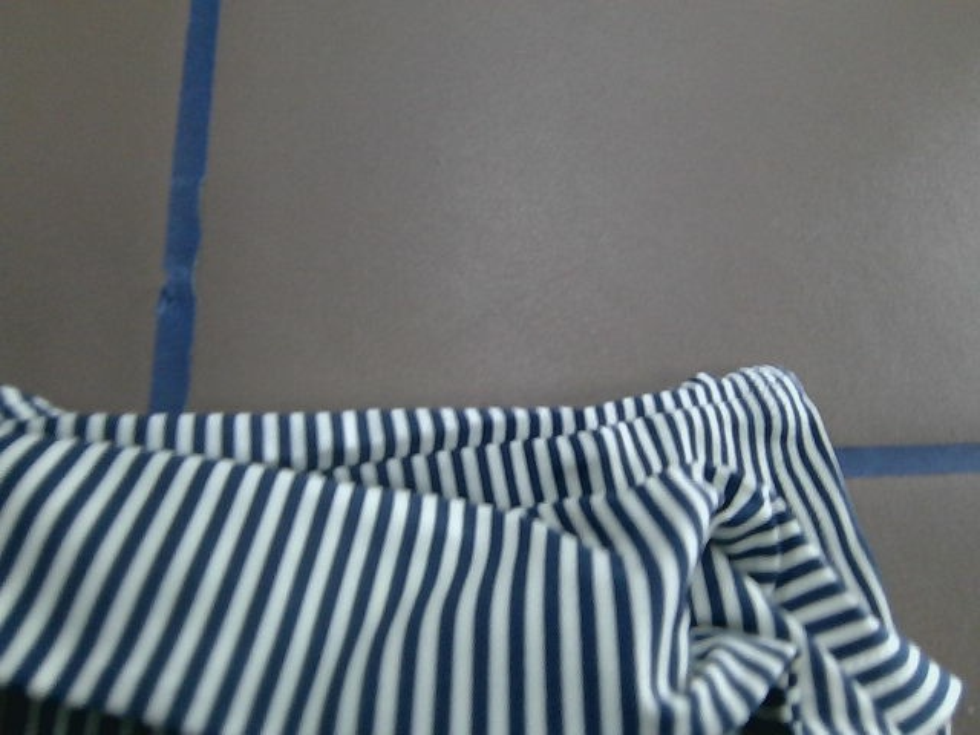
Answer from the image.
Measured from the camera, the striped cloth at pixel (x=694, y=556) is 0.169 m away.
